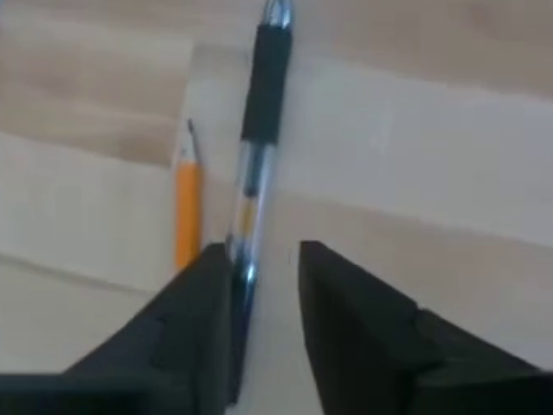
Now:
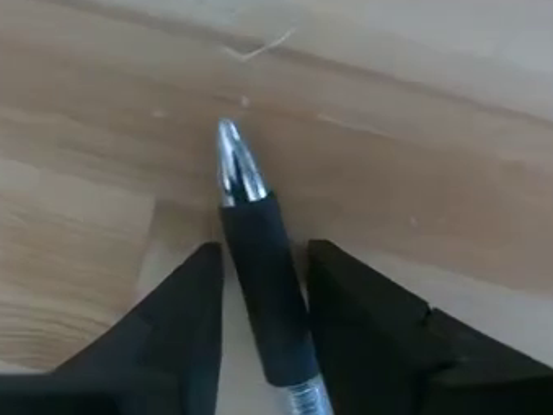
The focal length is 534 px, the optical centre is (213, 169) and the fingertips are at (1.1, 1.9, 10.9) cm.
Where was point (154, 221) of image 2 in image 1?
[200, 59]
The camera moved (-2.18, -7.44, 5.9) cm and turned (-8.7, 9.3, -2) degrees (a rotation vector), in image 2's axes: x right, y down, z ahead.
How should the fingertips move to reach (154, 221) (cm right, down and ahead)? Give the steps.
Match in image 1: (200, 59)
Lens distortion: small
Corrected for the turn = (200, 59) rotated by (8.7, -9.3, 2) degrees = (115, -34)
Disparity in y = -34 − 221 = -255 px
Pixels from centre = -34 − 169 = -203 px
Depth = (focal length × move down − pixels from centre × move ahead) / disparity = (534 × (-7.44) − (-203) × 5.9) / (-255) = (-3972.96 − (-1197.7)) / (-255) = -2775.26 / (-255) = 10.9 cm
Right of the camera = (x − centre x) × depth / focal length = (154 − 213) × 10.9 / 534 = -1.2 cm
Down from the camera = (y − centre y) × depth / focal length = (221 − 169) × 10.9 / 534 = 1.1 cm
From the fingertips = (right, down, depth) − fingertips = (-1.2, 1.1, 10.9) − (1.1, 1.9, 10.9) = (-2.3, -0.8, 0.0) cm
Between the fingers? maybe
